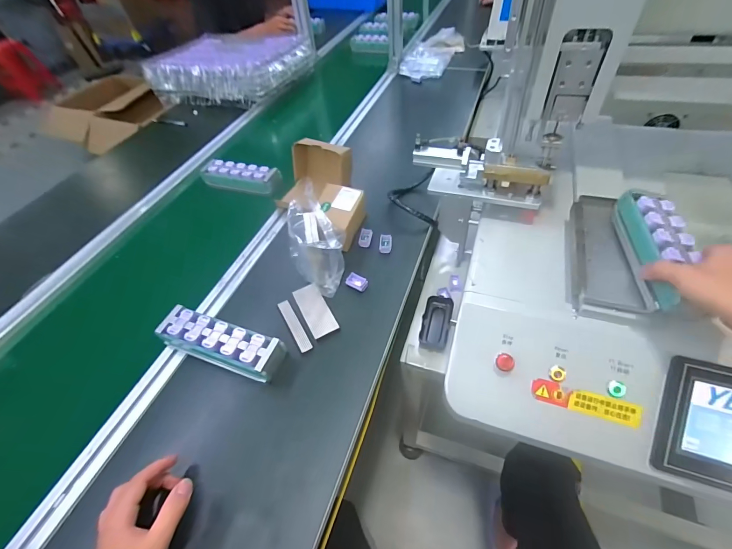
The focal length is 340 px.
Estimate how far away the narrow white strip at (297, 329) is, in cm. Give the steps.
Opposite edges: (281, 301), (307, 351)
Actual span ~ 9.2 cm
Apparent span = sqrt((307 - 281)**2 + (351 - 301)**2) = 56 px
Distance = focal length * actual span / apparent span = 340 * 9.2 / 56 = 55.9 cm
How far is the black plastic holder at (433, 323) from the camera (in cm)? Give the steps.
Opposite edges: (441, 295), (431, 350)
Actual span ~ 10.9 cm
Apparent span = sqrt((441 - 431)**2 + (350 - 295)**2) = 56 px
Distance = focal length * actual span / apparent span = 340 * 10.9 / 56 = 66.2 cm
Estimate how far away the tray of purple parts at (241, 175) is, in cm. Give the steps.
Opposite edges: (201, 171), (279, 184)
Actual span ~ 19.7 cm
Apparent span = sqrt((279 - 201)**2 + (184 - 171)**2) = 79 px
Distance = focal length * actual span / apparent span = 340 * 19.7 / 79 = 84.8 cm
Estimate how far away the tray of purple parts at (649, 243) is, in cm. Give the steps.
Opposite edges: (620, 196), (679, 303)
Actual span ~ 16.0 cm
Apparent span = sqrt((679 - 620)**2 + (303 - 196)**2) = 122 px
Distance = focal length * actual span / apparent span = 340 * 16.0 / 122 = 44.6 cm
